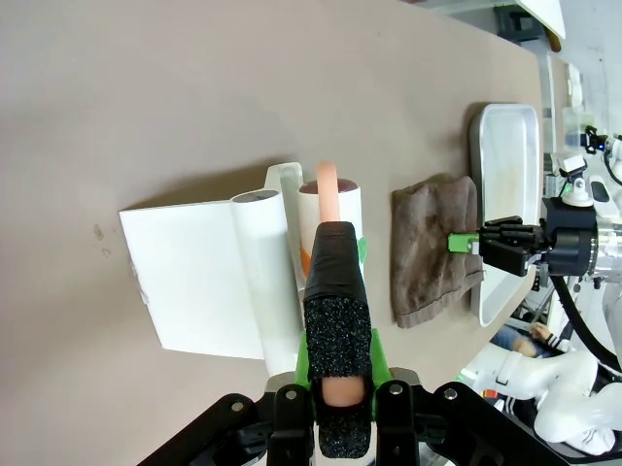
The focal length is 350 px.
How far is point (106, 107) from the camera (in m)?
0.180
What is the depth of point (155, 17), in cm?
18.3
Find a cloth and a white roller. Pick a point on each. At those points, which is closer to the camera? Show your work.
Cloth: at (431, 277), depth: about 40.7 cm
White roller: at (259, 220), depth: about 15.8 cm
Compare the depths: 15.8 < 40.7
Closer: white roller
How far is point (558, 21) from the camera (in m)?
0.787
